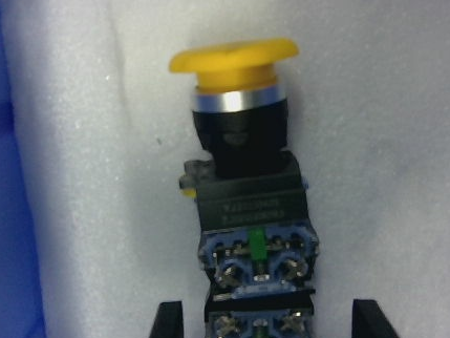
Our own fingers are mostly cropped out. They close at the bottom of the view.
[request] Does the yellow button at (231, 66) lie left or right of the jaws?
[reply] Going by the photo, left.
